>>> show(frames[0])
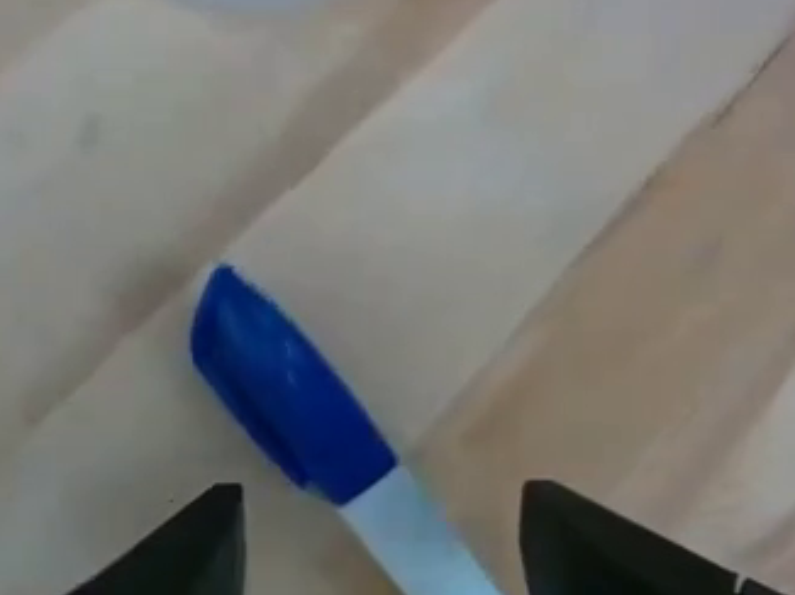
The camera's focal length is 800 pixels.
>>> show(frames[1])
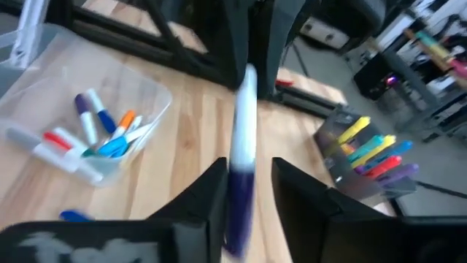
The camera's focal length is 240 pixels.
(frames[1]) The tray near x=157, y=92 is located 36.4 centimeters from the end effector's fingertips.
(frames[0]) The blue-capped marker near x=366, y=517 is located 1.0 centimeters from the end effector's fingertips.
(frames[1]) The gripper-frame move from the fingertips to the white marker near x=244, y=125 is 0.5 centimeters left, 2.2 centimeters up and 0.0 centimeters back.
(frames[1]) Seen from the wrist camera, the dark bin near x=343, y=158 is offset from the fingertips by 21.1 centimeters right.
